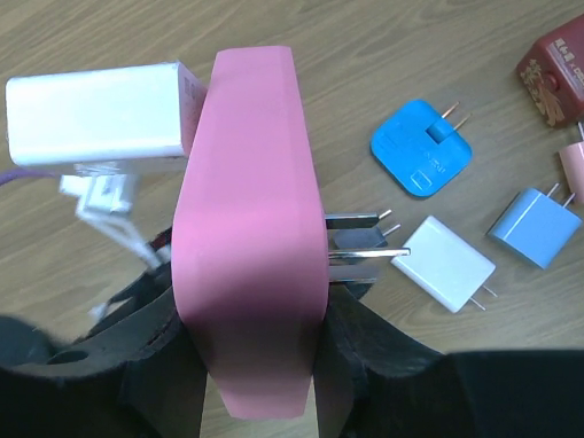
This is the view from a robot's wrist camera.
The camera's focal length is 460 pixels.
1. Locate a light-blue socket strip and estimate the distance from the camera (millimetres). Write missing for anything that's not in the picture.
missing
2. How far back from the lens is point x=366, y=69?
368 mm.
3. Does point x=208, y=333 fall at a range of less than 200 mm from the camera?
Yes.
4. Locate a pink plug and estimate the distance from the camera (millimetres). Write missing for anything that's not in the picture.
x=250, y=224, 96 mm
